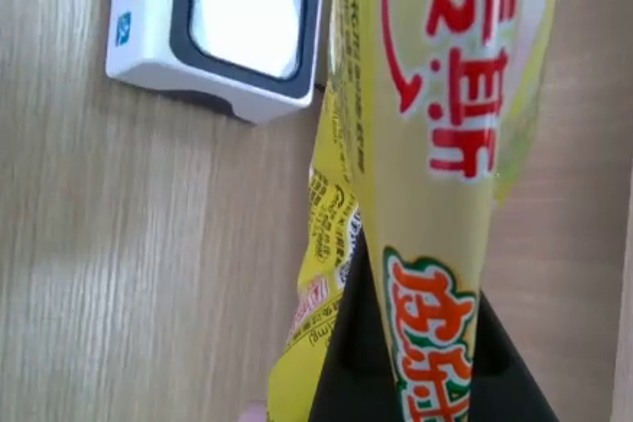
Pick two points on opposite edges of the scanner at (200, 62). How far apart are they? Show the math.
Physical span ~ 12.3 cm
Edges: (106, 62), (315, 62)
Span in pixels = 315 - 106 = 209 px
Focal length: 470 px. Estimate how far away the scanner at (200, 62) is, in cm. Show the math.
Depth = focal length * physical span / span in pixels = 470 * 12.3 / 209 = 27.7 cm
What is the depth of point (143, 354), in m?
0.304
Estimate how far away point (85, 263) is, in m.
0.276
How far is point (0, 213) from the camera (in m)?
0.245
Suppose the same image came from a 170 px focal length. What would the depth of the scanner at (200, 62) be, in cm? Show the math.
Depth = focal length * physical span / span in pixels = 170 * 12.3 / 209 = 10.0 cm
